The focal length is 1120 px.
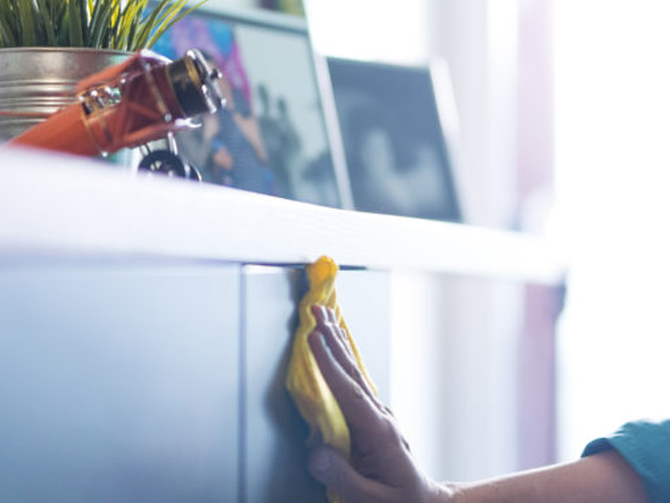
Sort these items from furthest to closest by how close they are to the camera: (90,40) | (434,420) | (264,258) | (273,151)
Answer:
(434,420) > (273,151) > (90,40) > (264,258)

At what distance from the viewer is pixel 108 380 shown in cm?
50

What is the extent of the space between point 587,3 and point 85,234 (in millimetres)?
2761

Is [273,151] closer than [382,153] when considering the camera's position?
Yes

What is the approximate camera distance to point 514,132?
9.16 ft

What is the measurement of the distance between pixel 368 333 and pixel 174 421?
0.31 metres

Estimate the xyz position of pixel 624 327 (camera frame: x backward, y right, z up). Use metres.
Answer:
(-2.94, 0.77, -0.20)

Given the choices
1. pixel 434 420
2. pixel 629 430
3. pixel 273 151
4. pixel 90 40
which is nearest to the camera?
pixel 90 40

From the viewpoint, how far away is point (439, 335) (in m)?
2.47

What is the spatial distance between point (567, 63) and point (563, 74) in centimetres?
4

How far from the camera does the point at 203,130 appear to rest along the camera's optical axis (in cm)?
110

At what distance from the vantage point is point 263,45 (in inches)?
49.3

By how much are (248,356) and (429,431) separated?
5.65ft

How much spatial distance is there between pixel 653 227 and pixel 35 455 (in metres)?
2.63

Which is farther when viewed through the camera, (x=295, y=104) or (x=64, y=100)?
(x=295, y=104)

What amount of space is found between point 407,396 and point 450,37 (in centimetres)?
86

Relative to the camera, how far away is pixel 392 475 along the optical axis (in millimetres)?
807

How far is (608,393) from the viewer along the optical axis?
118 inches

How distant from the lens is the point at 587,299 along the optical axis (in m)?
2.96

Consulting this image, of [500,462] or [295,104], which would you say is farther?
[500,462]

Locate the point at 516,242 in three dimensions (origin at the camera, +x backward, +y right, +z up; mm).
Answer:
(-1436, 235, 12)

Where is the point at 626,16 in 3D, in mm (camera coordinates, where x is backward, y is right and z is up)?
(-2945, 785, 633)

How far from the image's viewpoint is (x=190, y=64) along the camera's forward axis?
2.01 ft
